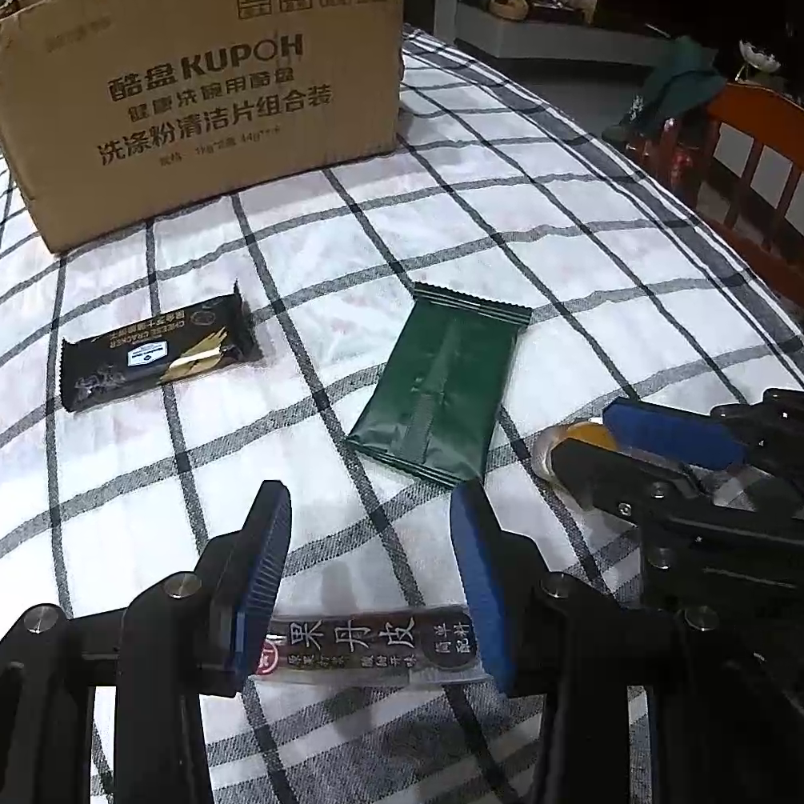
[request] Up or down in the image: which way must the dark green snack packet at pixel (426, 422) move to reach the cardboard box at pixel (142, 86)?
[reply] up
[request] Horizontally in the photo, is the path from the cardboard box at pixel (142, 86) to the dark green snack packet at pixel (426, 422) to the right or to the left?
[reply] right
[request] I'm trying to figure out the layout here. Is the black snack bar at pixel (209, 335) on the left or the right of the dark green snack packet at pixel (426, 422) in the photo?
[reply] left
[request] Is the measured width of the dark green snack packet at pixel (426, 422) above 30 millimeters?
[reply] yes
